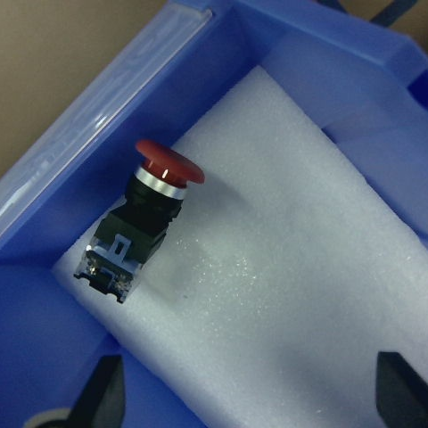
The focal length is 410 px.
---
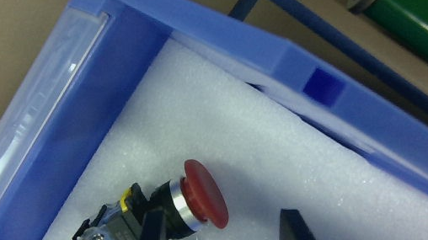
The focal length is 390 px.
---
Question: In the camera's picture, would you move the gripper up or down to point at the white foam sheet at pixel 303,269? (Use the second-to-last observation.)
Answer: up

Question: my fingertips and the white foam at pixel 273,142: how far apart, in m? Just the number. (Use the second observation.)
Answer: 0.078

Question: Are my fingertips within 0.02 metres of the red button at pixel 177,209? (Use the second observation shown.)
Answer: no

